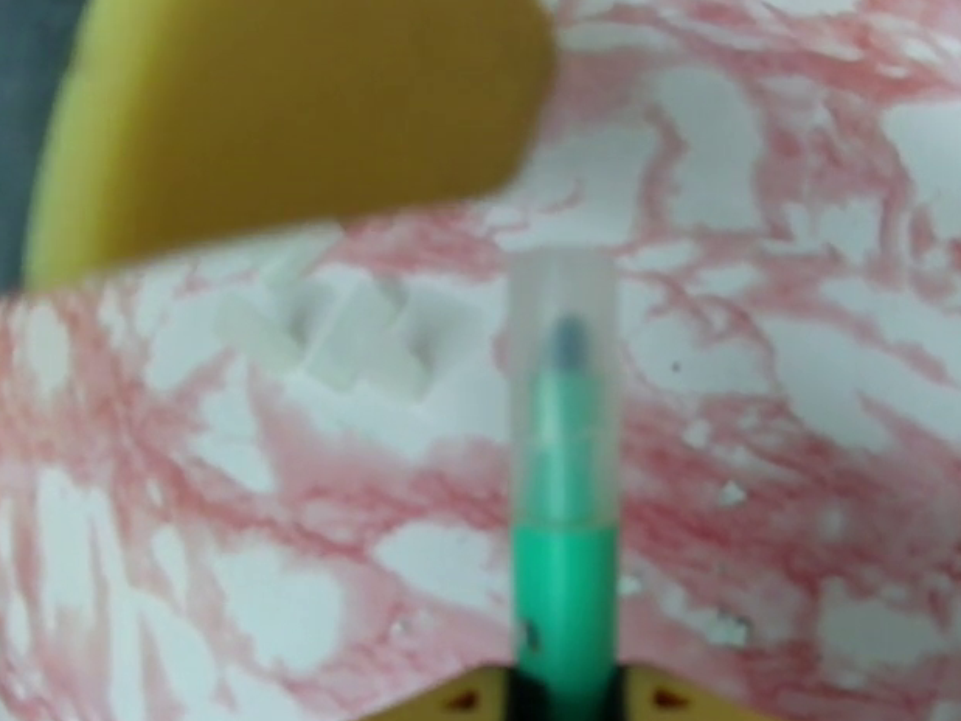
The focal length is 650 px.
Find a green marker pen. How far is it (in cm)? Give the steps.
Position in the image: (561, 292)
Edge pixels: (514, 565), (617, 563)
Size in pixels = √((617 - 514)² + (565 - 563)²) = 103 px
Actual size ≈ 1.3 cm
Distance = focal length · actual size / size in pixels = 650 · 1.3 / 103 = 8.2 cm
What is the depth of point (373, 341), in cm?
21.0
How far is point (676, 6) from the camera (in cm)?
23.9
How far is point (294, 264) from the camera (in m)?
0.23
